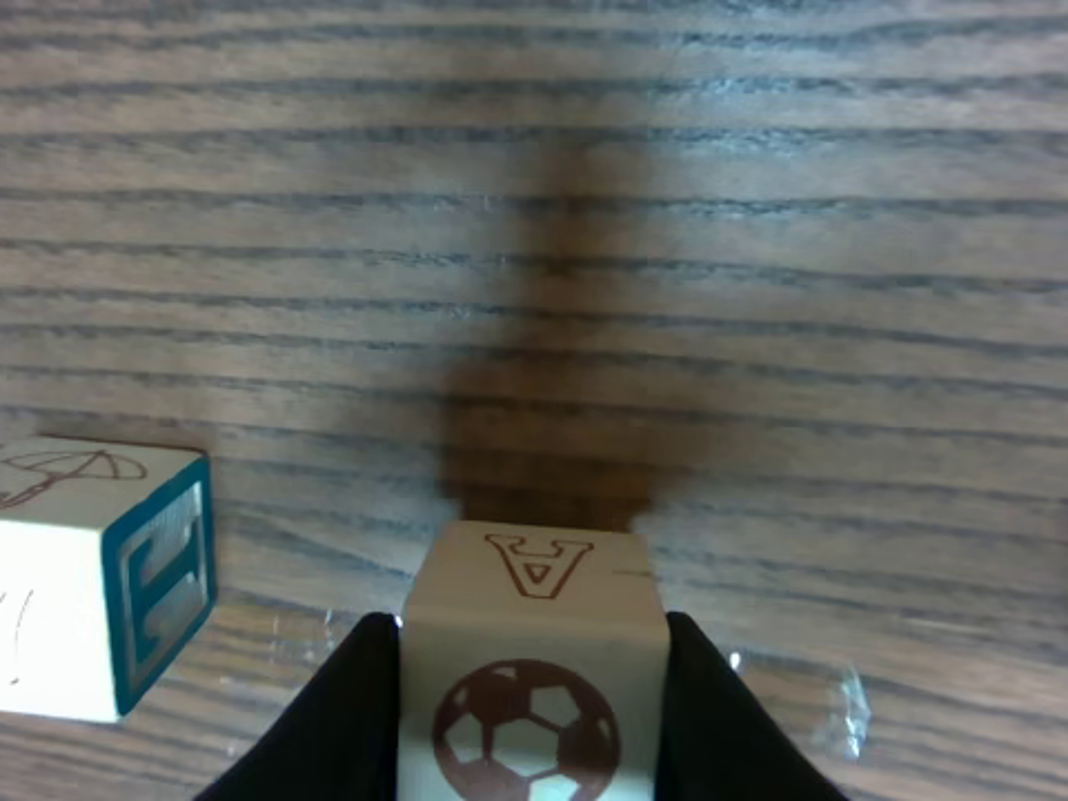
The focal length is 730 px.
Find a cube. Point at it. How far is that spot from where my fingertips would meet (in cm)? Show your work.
Where the fingertips would meet: pixel (499, 658), depth ≈ 9.5 cm
Cube: pixel (47, 552), depth ≈ 9.1 cm
Ahead = object depth − fingertip depth = 9.1 − 9.5 = -0.4 cm
Right of the fingertips ≈ -5.7 cm
Down from the fingertips ≈ -1.5 cm
Total distance = √(ahead² + right² + down²) = √((-0.4)² + (-5.7)² + (-1.5)²) = 5.9 cm
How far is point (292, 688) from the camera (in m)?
0.13
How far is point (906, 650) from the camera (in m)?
0.12
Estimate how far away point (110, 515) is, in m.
0.10
